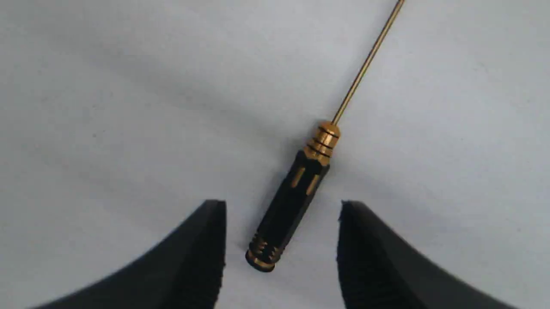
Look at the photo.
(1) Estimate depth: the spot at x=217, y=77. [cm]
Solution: 20.8 centimeters, roughly.
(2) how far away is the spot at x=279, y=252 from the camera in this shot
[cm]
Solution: Looks like 21.2 centimeters.
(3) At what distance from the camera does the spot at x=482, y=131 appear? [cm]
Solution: It's about 20.7 centimeters away.
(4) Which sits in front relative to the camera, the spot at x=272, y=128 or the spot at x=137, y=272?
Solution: Pretty sure it's the spot at x=137, y=272.
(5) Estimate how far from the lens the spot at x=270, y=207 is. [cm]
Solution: I'd say 21.1 centimeters.
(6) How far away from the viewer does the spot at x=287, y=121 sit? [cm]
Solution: It's about 21.0 centimeters away.
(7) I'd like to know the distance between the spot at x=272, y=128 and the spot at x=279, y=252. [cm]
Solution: It comes to 6.9 centimeters.
